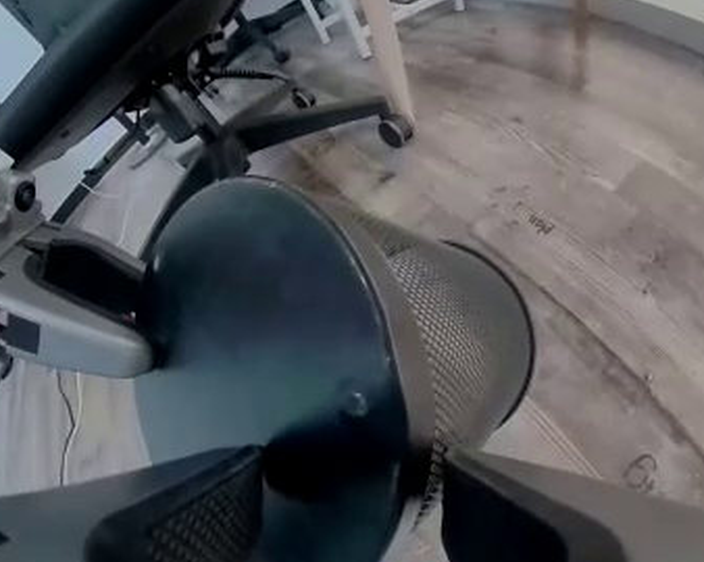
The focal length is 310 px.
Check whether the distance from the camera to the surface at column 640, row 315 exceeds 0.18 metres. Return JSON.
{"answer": true}
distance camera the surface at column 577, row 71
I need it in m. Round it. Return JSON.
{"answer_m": 0.53}
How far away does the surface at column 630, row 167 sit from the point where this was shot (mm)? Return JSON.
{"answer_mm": 391}
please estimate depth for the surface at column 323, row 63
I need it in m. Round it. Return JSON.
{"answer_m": 0.99}
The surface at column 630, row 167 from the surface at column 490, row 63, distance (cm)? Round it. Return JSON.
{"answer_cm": 44}
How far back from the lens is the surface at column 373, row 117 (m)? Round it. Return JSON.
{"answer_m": 0.70}
